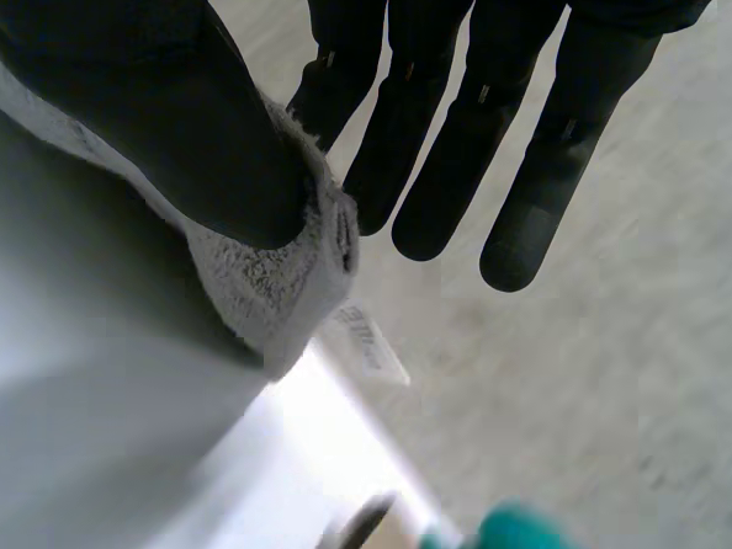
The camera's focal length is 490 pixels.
Range to point (261, 6)?
roughly 54.7 cm
Point (719, 15) is how far from the camera?
roughly 46.7 cm
what's the real distance point (461, 310) to point (477, 473)
roughly 17.7 cm
Has point (615, 499) got more than 20 cm of space between it and the camera?
yep
